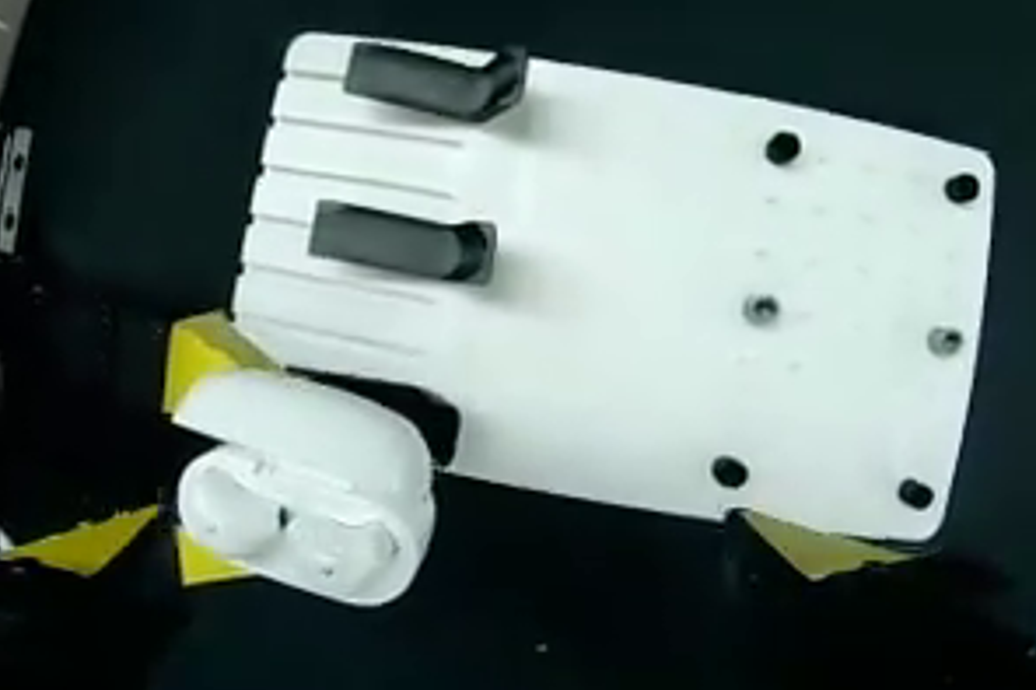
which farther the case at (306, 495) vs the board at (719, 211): The board
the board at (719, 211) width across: 15.9 cm
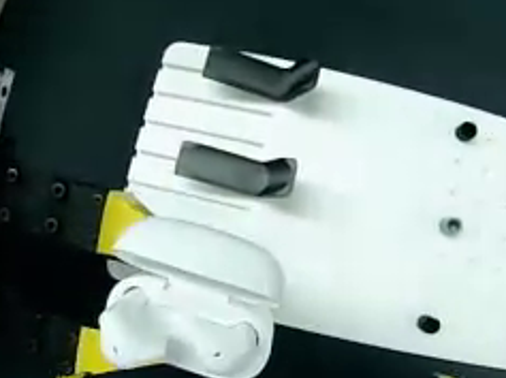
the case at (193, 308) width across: 4.6 cm
